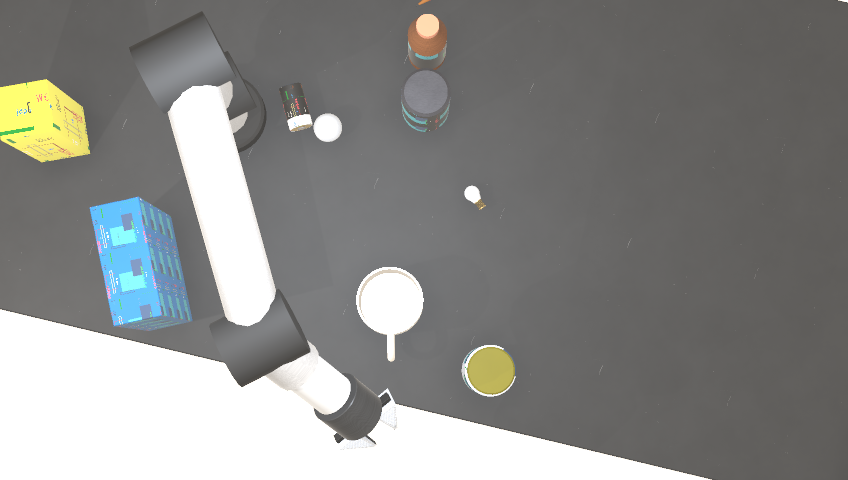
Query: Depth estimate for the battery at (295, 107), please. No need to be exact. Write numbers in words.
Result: one hundred eighty-eight centimetres
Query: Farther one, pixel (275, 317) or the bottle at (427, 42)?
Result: the bottle at (427, 42)
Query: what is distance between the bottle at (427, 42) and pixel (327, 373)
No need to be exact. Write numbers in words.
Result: forty-seven centimetres
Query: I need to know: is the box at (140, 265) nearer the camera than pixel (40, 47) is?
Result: yes
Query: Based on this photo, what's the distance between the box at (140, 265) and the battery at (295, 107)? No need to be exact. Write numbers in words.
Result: thirty-five centimetres
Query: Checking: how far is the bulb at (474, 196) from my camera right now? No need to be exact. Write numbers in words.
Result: one hundred eighty-eight centimetres
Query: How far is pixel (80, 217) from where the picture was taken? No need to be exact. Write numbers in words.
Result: one hundred ninety centimetres
